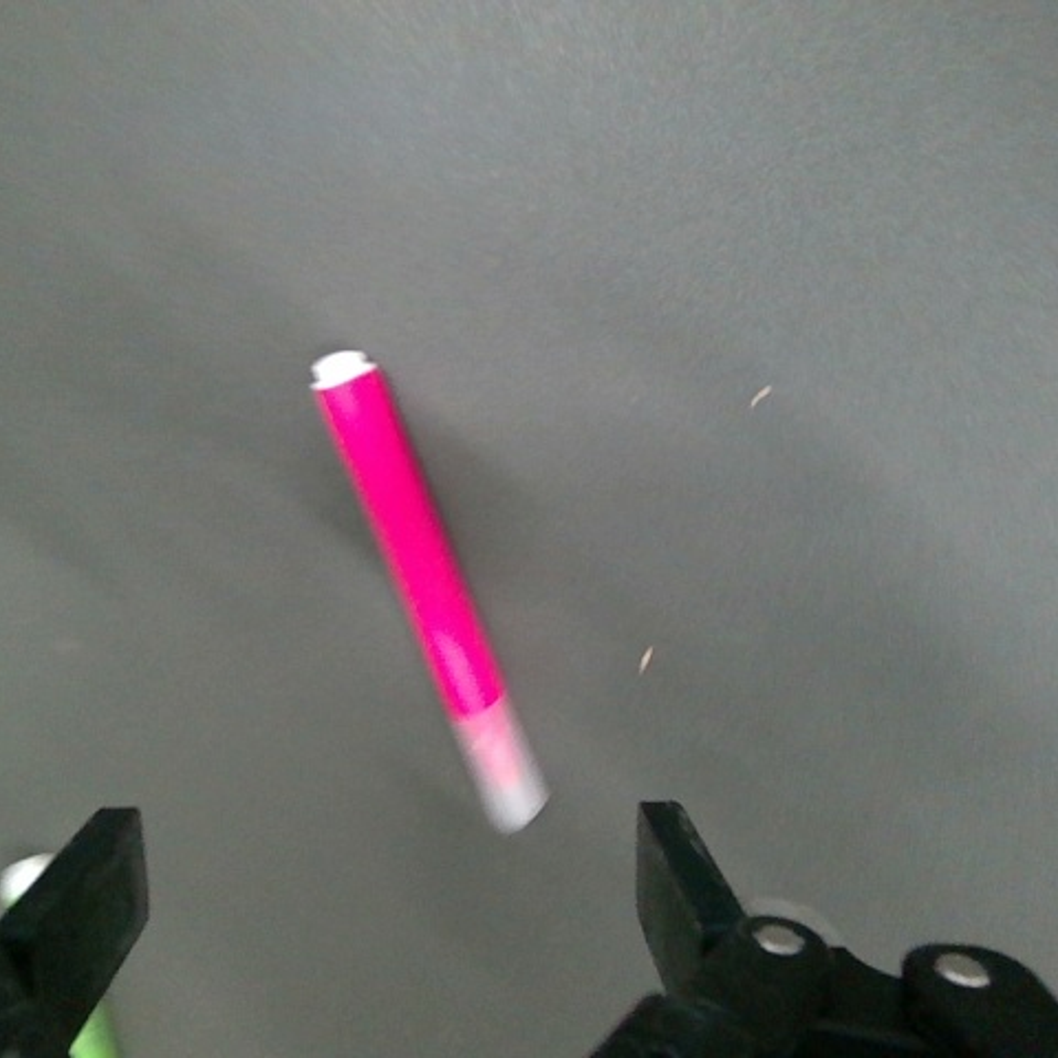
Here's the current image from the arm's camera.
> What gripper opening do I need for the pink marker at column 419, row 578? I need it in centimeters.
1.7 centimeters
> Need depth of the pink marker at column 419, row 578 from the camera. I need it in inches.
8.5 inches
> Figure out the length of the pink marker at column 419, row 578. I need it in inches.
5.6 inches
